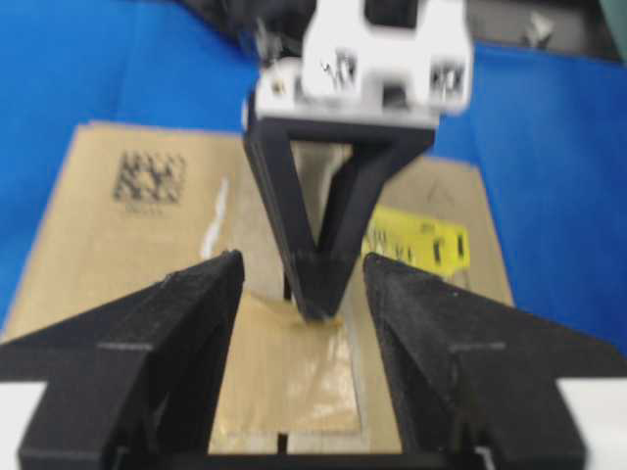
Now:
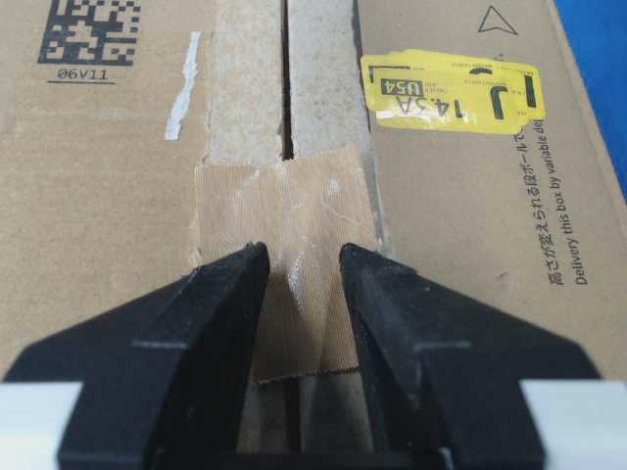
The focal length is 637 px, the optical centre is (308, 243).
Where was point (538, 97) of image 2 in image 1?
[466, 249]
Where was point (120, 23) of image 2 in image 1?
[171, 172]
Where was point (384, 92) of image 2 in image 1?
hidden
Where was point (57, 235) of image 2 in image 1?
hidden
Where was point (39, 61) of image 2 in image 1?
[112, 196]
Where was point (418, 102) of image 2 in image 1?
[382, 244]
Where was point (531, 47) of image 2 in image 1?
[464, 213]
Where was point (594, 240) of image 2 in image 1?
hidden
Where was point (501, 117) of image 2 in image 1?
[438, 262]
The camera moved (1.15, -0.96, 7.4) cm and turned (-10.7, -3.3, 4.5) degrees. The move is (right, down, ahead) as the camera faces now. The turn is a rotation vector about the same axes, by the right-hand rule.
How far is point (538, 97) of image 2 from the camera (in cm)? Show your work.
In image 1: (466, 249)
Lens distortion: small
With the camera's turn undone = (466, 249) rotated by (10.7, 3.3, -4.5) degrees = (504, 114)
Disparity in x = 504 - 538 = -34 px
Pixels from centre = 504 - 308 = 196 px
Depth = (focal length * move right - pixels from centre * move ahead) / disparity = (637 * 1.15 - 196 * 7.4) / (-34) = (732.55 - 1450.4) / (-34) = -717.85 / (-34) = 21.1 cm
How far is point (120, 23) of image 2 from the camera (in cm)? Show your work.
In image 1: (171, 172)
Lens distortion: small
With the camera's turn undone = (171, 172) rotated by (10.7, 3.3, -4.5) degrees = (195, 59)
Disparity in x = 195 - 120 = 75 px
Pixels from centre = 195 - 308 = -113 px
Depth = (focal length * move right - pixels from centre * move ahead) / disparity = (637 * 1.15 - (-113) * 7.4) / 75 = (732.55 - (-836.2)) / 75 = 1568.75 / 75 = 20.9 cm
